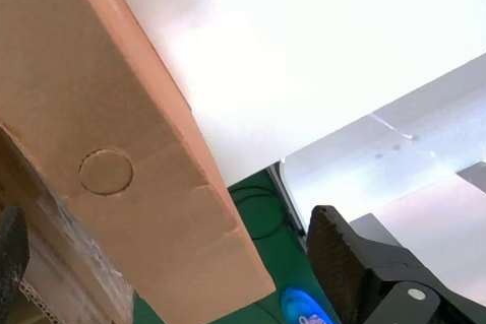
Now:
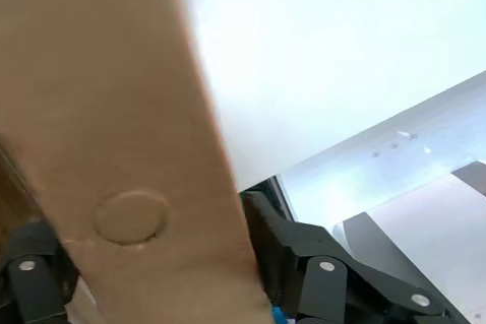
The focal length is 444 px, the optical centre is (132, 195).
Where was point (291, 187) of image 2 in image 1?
[296, 188]
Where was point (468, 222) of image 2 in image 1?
[472, 221]
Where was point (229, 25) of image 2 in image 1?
[216, 31]
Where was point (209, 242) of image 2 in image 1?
[168, 187]
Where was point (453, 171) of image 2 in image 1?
[458, 171]
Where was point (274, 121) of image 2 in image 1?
[262, 117]
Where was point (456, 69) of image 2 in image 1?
[431, 66]
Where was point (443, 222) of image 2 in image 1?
[448, 221]
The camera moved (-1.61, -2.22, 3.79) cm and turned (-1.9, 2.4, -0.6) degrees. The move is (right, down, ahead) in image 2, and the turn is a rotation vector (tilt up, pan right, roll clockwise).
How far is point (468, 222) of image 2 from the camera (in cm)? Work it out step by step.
Same point in image 1: (472, 221)
Lens distortion: too large to triangulate
Depth ≈ 75.2 cm
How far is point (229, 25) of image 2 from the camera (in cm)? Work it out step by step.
Same point in image 1: (216, 31)
Lens distortion: small
Without the rotation = (216, 31) rotated by (1.9, -2.4, 0.6) degrees = (200, 16)
Parallax in x = 200 - 229 = -29 px
Pixels from centre = 200 - 132 = 68 px
Depth = (focal length * move right - pixels from centre * move ahead) / parallax = (444 * (-1.61) - 68 * 3.79) / (-29) = (-714.84 - 257.72) / (-29) = -972.56 / (-29) = 33.5 cm
